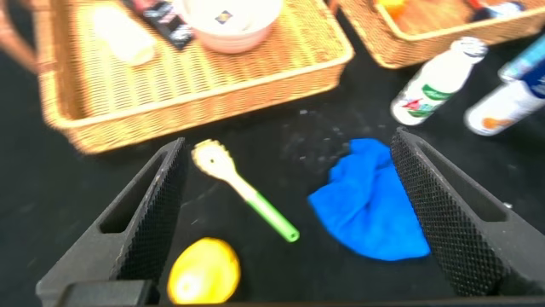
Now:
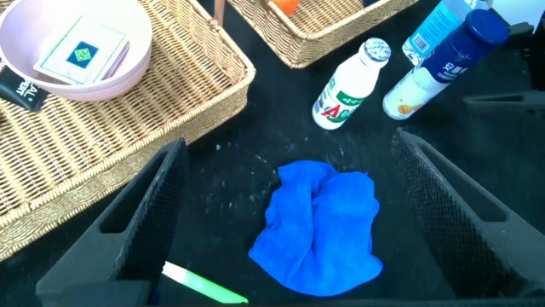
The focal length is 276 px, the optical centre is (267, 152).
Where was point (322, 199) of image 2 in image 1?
[384, 171]
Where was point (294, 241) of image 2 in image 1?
[351, 195]
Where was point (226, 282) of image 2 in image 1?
[283, 215]
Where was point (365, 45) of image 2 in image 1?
[460, 41]
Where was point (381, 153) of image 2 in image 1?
[454, 159]
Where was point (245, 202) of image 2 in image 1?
[315, 160]
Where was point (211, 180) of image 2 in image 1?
[291, 135]
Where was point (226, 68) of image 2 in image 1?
[326, 51]
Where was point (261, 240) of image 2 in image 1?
[321, 190]
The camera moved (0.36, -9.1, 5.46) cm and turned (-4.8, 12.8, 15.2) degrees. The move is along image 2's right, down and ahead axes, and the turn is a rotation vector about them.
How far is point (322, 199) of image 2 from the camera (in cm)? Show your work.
Same point in image 1: (384, 171)
Lens distortion: small
With the camera's turn undone = (384, 171) rotated by (4.8, -12.8, -15.2) degrees = (315, 126)
Shift in y = 126 - 199 = -73 px
Pixels from centre = 126 - 152 = -26 px
Depth = (focal length × move down - pixels from centre × move ahead) / shift = (276 × (-9.1) - (-26) × 5.46) / (-73) = (-2511.6 - (-141.96)) / (-73) = -2369.64 / (-73) = 32.5 cm
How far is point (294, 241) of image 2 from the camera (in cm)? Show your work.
Same point in image 1: (351, 195)
Lens distortion: small
With the camera's turn undone = (351, 195) rotated by (4.8, -12.8, -15.2) degrees = (292, 156)
Shift in y = 156 - 241 = -85 px
Pixels from centre = 156 - 152 = 4 px
Depth = (focal length × move down - pixels from centre × move ahead) / shift = (276 × (-9.1) - 4 × 5.46) / (-85) = (-2511.6 - 21.84) / (-85) = -2533.44 / (-85) = 29.8 cm
